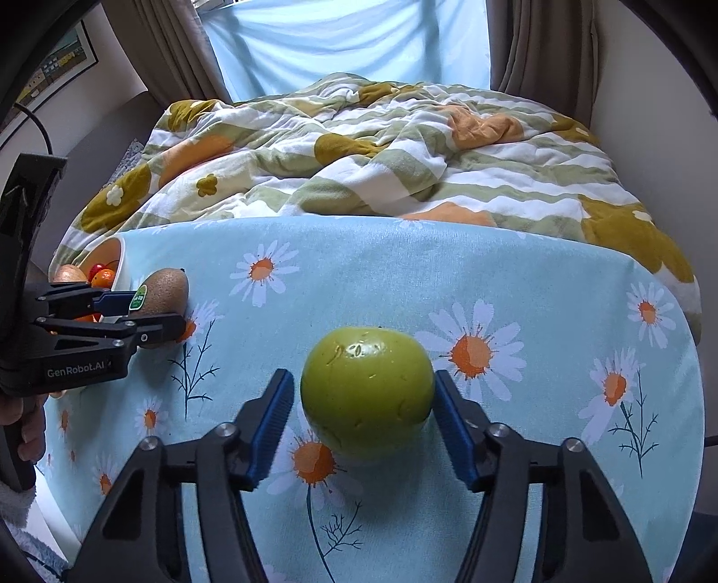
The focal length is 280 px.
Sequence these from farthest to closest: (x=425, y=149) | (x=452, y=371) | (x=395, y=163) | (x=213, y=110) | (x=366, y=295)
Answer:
1. (x=213, y=110)
2. (x=425, y=149)
3. (x=395, y=163)
4. (x=366, y=295)
5. (x=452, y=371)

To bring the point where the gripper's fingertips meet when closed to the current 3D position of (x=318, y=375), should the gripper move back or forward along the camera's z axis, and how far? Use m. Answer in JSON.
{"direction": "back", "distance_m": 0.033}

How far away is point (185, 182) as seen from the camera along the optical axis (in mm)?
582

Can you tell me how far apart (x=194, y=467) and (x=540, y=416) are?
151 millimetres

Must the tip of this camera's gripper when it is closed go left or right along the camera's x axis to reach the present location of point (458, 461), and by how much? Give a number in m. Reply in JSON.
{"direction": "right", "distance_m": 0.031}

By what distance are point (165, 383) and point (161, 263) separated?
13.3cm

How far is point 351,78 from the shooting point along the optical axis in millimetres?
830

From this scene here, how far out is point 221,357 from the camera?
159 mm

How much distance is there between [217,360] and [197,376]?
0.063ft

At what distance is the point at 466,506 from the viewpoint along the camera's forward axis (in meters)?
0.10

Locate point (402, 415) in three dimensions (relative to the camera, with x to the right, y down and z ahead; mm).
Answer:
(15, 39, 91)

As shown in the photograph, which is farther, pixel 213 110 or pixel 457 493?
pixel 213 110

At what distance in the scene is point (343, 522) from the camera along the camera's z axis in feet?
0.34

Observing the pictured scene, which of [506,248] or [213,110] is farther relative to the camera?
[213,110]

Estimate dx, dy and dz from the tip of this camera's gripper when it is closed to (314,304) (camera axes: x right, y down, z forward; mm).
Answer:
(-29, -38, 37)

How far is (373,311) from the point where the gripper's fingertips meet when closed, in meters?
0.04

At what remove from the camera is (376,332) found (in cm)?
10.3

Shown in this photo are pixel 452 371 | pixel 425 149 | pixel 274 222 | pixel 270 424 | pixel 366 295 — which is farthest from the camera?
pixel 425 149

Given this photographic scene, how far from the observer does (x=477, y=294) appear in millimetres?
151

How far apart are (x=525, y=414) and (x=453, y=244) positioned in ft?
0.37

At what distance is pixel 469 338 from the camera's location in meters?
0.14

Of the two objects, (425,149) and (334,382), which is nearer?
(334,382)

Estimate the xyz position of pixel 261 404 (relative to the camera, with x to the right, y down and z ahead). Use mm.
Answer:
(-35, 35, 90)

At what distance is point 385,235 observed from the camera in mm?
184

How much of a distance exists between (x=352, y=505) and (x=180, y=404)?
0.414 ft

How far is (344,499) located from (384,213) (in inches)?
16.10

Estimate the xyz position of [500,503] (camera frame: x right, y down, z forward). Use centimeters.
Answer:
(3.4, 4.7, 4.7)
